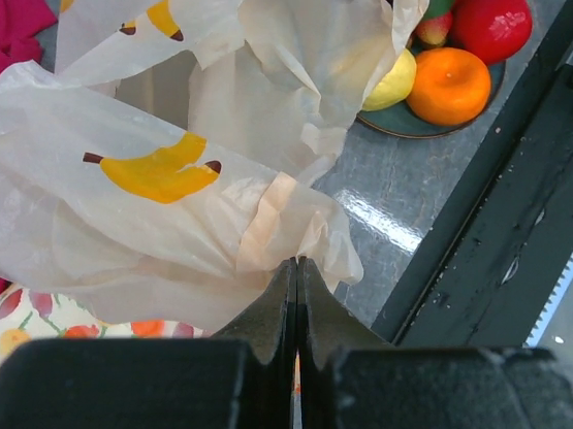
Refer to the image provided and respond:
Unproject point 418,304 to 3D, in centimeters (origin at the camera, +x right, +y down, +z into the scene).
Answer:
(14.2, 9.7, 42.8)

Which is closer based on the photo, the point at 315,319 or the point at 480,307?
the point at 315,319

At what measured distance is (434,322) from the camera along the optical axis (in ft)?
1.38

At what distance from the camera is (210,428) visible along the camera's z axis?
0.098 feet

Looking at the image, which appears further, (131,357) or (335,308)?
(335,308)

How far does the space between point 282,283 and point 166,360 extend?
0.08 metres

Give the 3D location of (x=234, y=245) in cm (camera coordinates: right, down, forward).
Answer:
(-2.0, 1.3, 16.2)

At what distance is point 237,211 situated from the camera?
0.537 feet

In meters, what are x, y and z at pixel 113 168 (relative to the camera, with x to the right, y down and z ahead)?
(-0.070, -0.019, 0.165)

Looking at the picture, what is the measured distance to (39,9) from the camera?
1.490 ft

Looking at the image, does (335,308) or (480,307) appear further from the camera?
(480,307)

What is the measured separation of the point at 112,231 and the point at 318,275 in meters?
0.09

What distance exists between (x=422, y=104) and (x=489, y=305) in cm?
22.6

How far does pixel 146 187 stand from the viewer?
164mm

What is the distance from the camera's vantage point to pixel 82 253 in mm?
169

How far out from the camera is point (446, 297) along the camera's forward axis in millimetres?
426

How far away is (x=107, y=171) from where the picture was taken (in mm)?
165

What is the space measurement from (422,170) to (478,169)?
7.2 cm

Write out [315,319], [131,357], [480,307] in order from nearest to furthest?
[131,357], [315,319], [480,307]

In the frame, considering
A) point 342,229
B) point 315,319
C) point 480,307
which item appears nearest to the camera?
point 315,319

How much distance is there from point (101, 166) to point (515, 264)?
0.43 m

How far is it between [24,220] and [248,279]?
97mm

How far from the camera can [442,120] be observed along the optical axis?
1.327 feet
